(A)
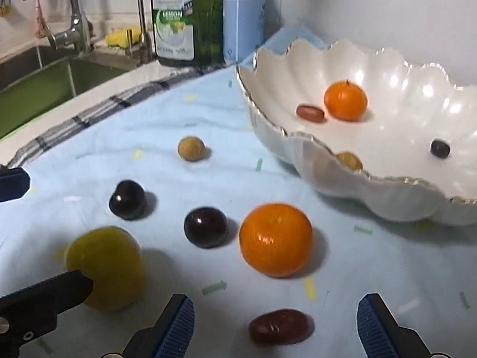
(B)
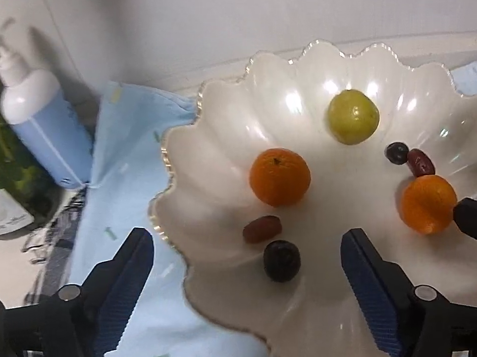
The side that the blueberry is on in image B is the right.
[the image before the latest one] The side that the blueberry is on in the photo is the left.
